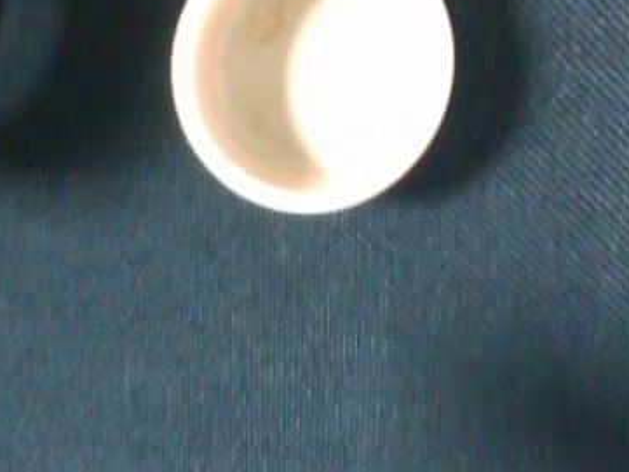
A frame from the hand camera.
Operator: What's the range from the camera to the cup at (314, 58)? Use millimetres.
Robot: Around 249 millimetres.
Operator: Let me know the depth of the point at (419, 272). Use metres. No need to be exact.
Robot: Roughly 0.26 metres from the viewpoint.
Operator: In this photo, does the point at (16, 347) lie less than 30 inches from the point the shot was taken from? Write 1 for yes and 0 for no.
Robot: 1
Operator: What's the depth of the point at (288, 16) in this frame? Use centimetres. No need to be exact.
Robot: 24 centimetres or so.
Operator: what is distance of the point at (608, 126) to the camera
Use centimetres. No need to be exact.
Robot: Roughly 25 centimetres.
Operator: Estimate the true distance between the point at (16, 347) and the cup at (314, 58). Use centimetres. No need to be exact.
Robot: Close to 10 centimetres.
